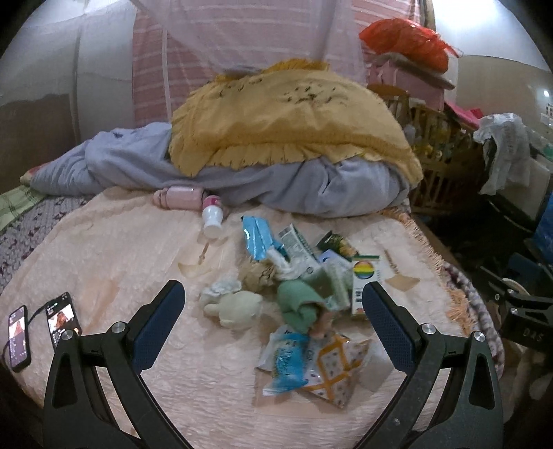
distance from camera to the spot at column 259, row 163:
47.8 centimeters
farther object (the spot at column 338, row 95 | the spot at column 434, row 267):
The spot at column 338, row 95
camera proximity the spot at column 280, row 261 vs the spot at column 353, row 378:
The spot at column 353, row 378
